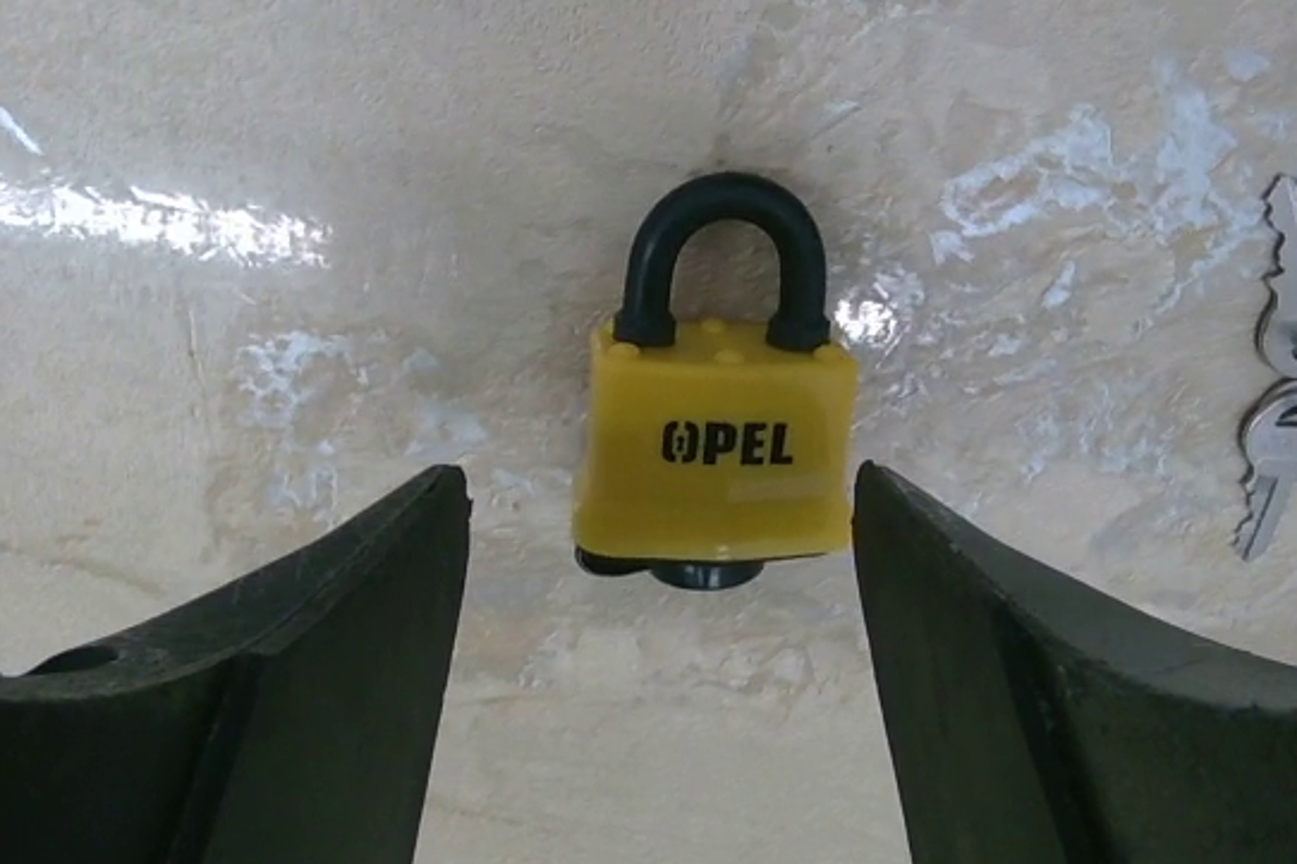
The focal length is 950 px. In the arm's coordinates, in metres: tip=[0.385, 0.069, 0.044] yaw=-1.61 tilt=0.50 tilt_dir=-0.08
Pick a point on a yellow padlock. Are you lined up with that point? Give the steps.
Yellow padlock: pixel (721, 443)
Spot straight below the gripper: (658, 481)
Gap right in the image: about 0.010 m
Gap up in the image: about 0.005 m
Image right, in the arm's axes = (cos(yaw), sin(yaw)) = (cos(-1.61), sin(-1.61)) = (-0.039, -0.999)
Image up, in the arm's axes = (-sin(yaw), cos(yaw)) = (0.999, -0.039)
Move = gap right * image right + gap up * image up = 0.010 * (-0.039, -0.999) + 0.005 * (0.999, -0.039) = (0.005, -0.010) m
Goal = tip + move = (0.385, 0.069) + (0.005, -0.010) = (0.390, 0.059) m
Distance to move = sqrt(0.005^2 + (-0.010)^2) = 0.011 m
Lined up (within 0.02 m)? 0.011 < 0.02, so yes
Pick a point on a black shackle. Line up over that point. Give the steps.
Black shackle: pixel (719, 257)
Spot straight below the gripper: (658, 481)
Gap right in the image: about 0.011 m
Gap up in the image: about 0.028 m
Image right, in the arm's axes = (cos(yaw), sin(yaw)) = (cos(-1.61), sin(-1.61)) = (-0.039, -0.999)
Image up, in the arm's axes = (-sin(yaw), cos(yaw)) = (0.999, -0.039)
Move = gap right * image right + gap up * image up = 0.011 * (-0.039, -0.999) + 0.028 * (0.999, -0.039) = (0.028, -0.012) m
Goal = tip + move = (0.385, 0.069) + (0.028, -0.012) = (0.413, 0.057) m
Distance to move = sqrt(0.028^2 + (-0.012)^2) = 0.030 m
Already lined up (within 0.02 m)? 0.030 >= 0.02, so no
